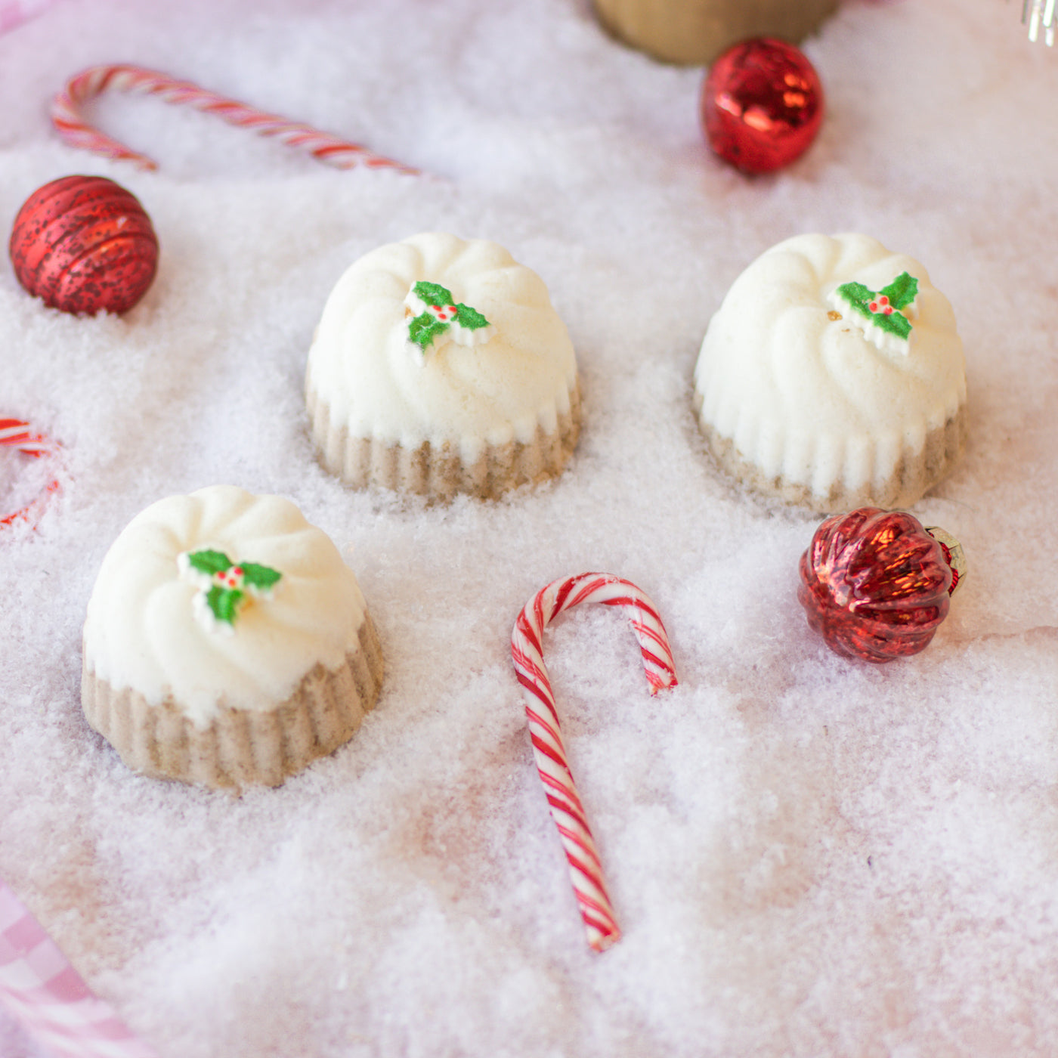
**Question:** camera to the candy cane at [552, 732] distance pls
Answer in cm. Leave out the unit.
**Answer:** 35.6

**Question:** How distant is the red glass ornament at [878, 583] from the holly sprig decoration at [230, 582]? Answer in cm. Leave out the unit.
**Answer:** 13.8

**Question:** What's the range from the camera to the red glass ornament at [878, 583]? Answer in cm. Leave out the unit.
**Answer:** 35.4

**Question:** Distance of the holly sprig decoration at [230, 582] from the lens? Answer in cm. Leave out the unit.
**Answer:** 32.9

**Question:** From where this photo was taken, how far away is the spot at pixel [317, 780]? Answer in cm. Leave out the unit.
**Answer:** 35.1

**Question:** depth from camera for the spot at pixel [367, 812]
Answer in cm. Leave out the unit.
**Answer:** 34.7

